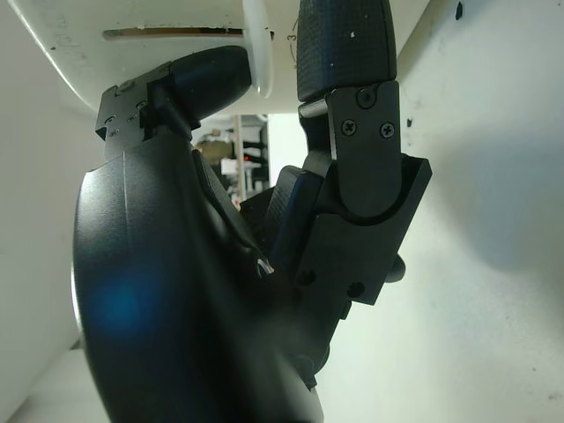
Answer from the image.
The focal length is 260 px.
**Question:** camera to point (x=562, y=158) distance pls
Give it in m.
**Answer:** 0.077 m.

